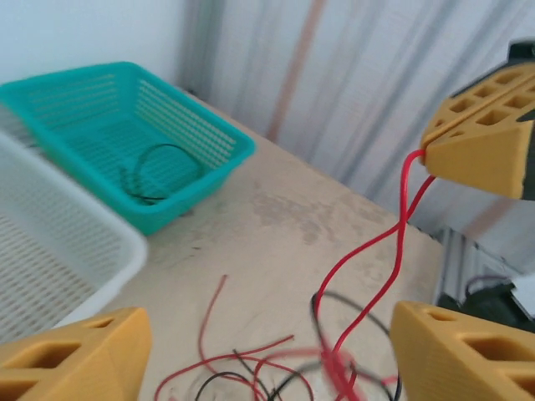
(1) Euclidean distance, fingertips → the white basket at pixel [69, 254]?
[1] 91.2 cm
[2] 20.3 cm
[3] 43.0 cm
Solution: 3
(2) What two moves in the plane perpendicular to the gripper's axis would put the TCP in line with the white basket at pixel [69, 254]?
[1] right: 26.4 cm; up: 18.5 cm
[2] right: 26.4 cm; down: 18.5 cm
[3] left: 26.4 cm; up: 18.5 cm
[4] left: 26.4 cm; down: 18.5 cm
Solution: 4
